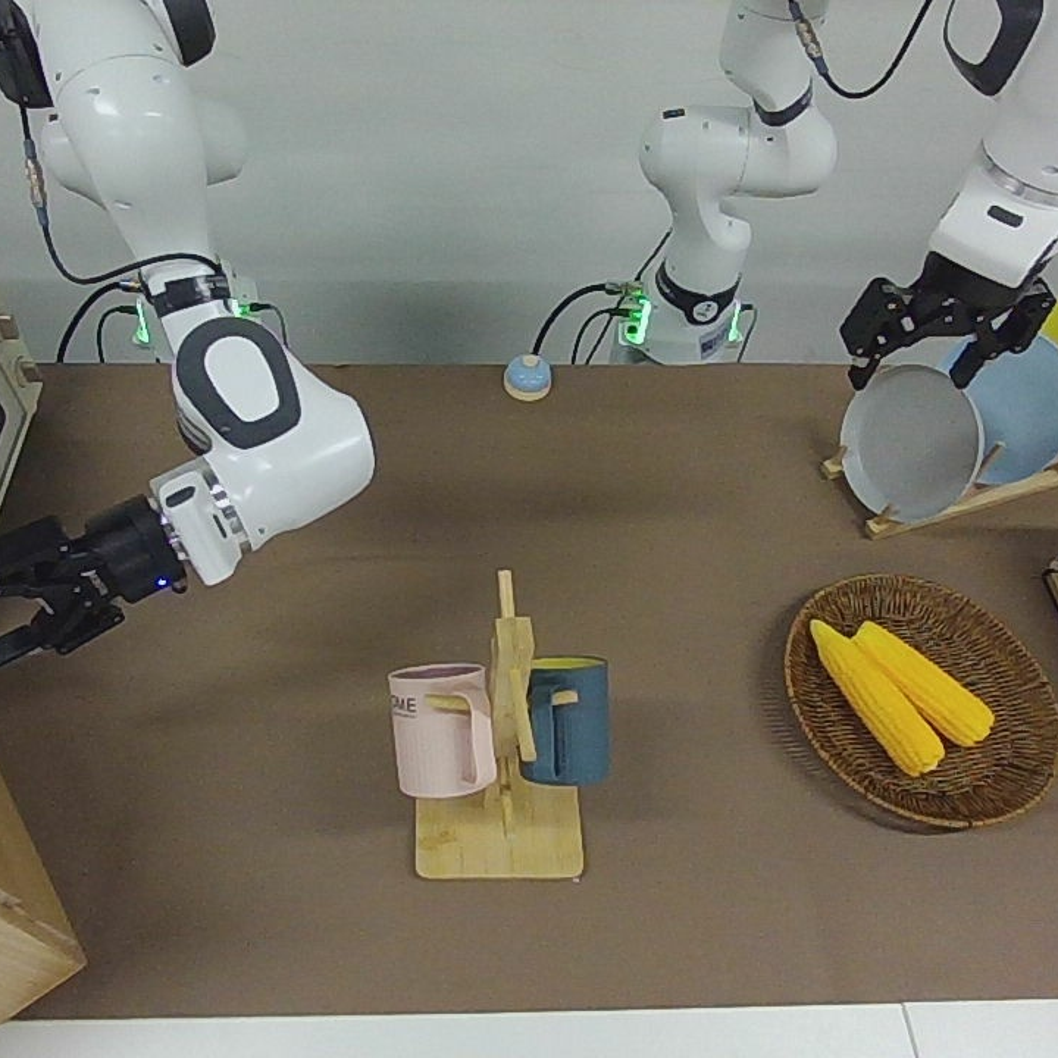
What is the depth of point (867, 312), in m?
0.717
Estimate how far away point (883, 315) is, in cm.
70.6
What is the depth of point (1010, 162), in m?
0.592
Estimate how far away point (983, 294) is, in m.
0.662
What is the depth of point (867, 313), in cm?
71.6
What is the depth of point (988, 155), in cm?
60.7
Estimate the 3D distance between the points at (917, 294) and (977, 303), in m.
0.047
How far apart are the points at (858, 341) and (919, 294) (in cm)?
5.4
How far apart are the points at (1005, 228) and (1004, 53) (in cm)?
11.0
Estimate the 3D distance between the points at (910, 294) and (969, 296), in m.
0.044
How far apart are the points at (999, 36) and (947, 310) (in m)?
0.194
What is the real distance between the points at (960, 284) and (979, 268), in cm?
7.2
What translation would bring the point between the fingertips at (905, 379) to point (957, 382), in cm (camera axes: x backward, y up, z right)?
0.3, -0.3, 4.3
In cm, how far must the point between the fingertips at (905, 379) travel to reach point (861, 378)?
5.1
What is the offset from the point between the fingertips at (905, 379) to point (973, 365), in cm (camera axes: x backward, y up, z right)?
2.5, 0.8, 4.5
